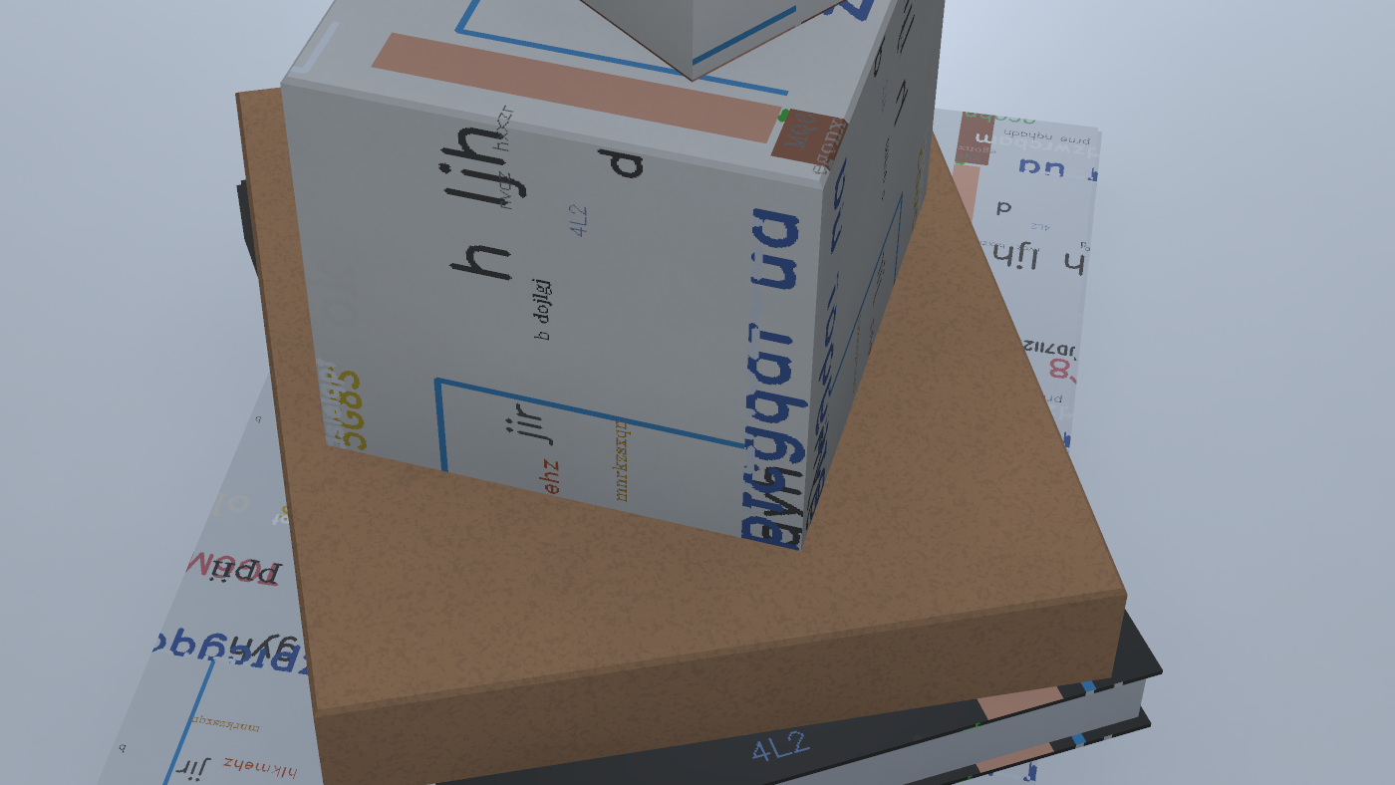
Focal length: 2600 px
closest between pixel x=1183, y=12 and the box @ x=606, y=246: The box @ x=606, y=246.
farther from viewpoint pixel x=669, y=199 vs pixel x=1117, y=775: Pixel x=1117, y=775.
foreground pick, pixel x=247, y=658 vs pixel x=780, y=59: Pixel x=780, y=59.
